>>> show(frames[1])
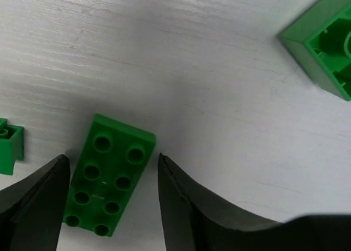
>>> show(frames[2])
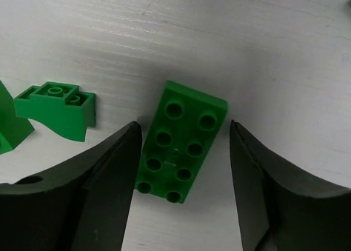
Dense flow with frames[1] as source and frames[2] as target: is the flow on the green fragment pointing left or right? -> right
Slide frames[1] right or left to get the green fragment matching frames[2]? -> right
